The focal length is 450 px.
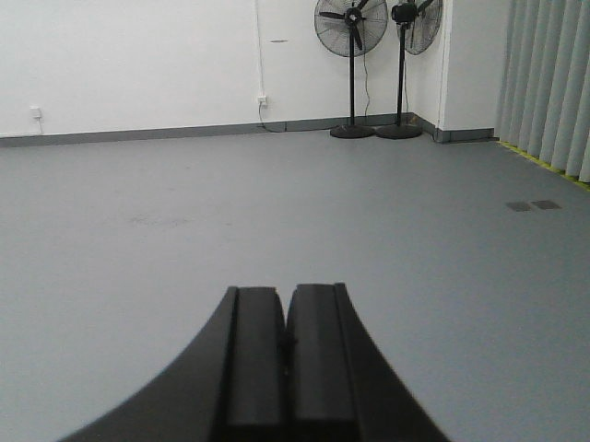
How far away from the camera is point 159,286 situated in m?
1.816

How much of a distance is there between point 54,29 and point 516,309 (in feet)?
12.737

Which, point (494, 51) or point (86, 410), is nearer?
point (86, 410)

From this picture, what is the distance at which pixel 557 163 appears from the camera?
106.62 inches

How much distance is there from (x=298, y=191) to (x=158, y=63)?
6.504ft

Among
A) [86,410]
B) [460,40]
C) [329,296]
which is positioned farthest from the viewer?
[460,40]

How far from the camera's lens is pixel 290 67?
154.18 inches

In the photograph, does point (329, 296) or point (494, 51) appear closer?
point (329, 296)

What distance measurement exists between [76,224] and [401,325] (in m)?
1.790

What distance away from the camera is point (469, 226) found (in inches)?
84.83

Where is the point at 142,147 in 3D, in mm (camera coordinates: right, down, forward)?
(-1206, -461, 3839)

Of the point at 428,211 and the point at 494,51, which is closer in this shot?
the point at 428,211

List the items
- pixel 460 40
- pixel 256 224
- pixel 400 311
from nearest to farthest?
pixel 400 311 → pixel 256 224 → pixel 460 40

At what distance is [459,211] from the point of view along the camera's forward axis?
2.329m

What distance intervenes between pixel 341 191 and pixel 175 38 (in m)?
2.113

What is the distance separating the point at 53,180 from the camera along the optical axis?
10.364ft

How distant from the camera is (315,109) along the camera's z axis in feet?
13.264

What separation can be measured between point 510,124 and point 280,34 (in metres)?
1.922

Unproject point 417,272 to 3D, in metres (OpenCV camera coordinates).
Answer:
(0.520, 0.277, 1.822)

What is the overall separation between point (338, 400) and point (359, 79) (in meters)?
4.046

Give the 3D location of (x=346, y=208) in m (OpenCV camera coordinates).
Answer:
(0.321, 0.032, 2.437)

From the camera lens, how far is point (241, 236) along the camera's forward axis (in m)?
2.192

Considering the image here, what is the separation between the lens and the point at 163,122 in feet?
13.258
